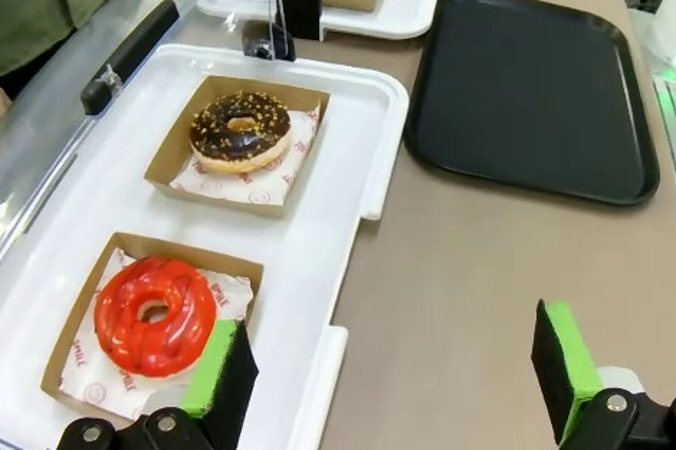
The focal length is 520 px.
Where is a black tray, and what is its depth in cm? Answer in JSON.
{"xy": [527, 94], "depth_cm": 55.2}
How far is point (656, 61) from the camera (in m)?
0.832
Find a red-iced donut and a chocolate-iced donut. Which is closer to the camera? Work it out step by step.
Red-iced donut: at (161, 347), depth ≈ 31.8 cm
Chocolate-iced donut: at (242, 131), depth ≈ 44.9 cm
Depths: 31.8 < 44.9
Closer to the camera: red-iced donut
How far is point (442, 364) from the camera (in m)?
0.354
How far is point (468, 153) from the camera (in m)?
0.490
